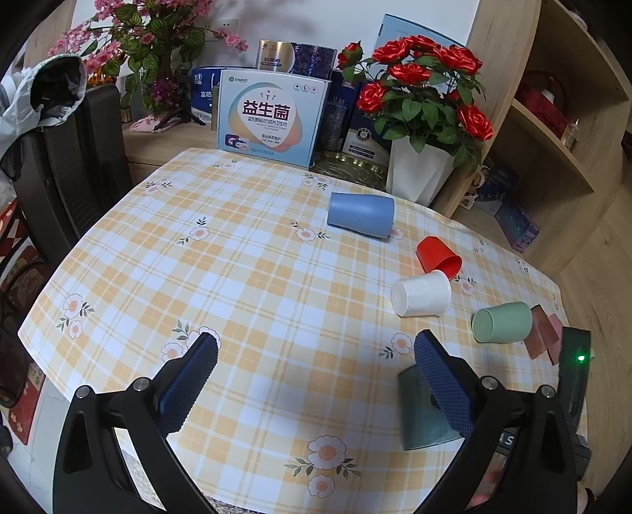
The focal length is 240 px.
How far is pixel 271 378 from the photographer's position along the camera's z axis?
0.754ft

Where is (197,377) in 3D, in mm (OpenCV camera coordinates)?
(-49, 48, 85)

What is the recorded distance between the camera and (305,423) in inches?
8.06

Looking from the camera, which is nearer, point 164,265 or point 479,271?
point 164,265

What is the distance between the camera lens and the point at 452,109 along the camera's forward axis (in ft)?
1.056

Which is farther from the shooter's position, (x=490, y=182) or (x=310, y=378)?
(x=490, y=182)

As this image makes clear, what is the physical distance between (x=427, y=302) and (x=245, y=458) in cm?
27.6

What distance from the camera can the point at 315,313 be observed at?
295 mm

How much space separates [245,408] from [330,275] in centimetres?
20.7

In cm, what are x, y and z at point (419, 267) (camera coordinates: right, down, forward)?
(18.2, 0.9, 39.4)

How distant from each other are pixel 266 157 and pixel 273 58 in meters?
0.299

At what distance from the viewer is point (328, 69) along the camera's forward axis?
1.611ft

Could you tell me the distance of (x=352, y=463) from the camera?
18.2 cm

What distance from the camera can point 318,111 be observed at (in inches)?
19.31

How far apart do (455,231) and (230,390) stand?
1.767 feet

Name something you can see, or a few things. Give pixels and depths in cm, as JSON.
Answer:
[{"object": "printed box", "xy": [273, 119], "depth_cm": 51.9}, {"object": "rose pot", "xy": [419, 174], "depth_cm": 47.2}]

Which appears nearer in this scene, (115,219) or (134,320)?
(134,320)

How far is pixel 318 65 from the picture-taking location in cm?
48.6
